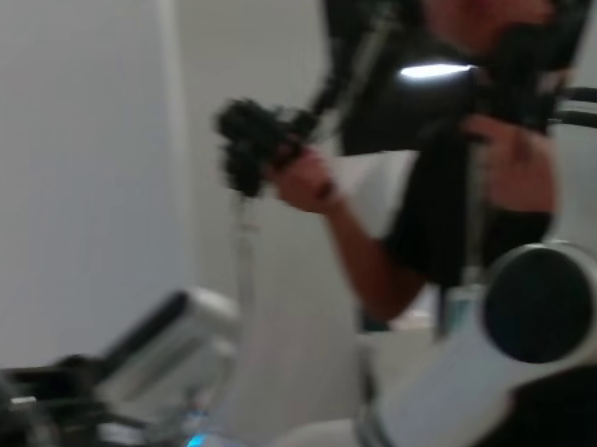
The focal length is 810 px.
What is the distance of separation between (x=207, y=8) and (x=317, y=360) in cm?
79.4

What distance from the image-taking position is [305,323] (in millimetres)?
1699

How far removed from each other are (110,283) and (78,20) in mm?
266

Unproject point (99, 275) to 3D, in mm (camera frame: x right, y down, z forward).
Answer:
(-190, 50, 773)

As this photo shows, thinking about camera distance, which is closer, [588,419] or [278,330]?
[588,419]

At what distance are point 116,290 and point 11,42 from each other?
257 millimetres

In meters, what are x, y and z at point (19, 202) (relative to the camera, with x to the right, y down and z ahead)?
(-0.260, -0.020, 0.758)

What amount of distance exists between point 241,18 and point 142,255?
43.39 inches

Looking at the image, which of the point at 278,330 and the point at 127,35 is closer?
the point at 127,35

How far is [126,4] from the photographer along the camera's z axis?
2.764 feet

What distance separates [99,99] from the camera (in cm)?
81.1

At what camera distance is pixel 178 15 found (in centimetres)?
176.4

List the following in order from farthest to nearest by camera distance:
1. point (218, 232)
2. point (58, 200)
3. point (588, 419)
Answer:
point (218, 232)
point (588, 419)
point (58, 200)

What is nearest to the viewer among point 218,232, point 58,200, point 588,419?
point 58,200

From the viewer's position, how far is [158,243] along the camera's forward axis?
0.801m

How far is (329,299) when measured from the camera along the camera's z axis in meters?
1.729

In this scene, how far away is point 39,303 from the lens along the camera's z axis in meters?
0.744

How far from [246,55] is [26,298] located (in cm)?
113.0

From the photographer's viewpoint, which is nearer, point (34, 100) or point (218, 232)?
point (34, 100)

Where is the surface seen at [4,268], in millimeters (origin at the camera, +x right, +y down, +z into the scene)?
(-268, 41, 737)

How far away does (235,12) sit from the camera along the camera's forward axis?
1786mm

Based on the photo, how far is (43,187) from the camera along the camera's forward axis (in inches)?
30.35

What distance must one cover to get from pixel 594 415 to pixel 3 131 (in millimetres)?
748
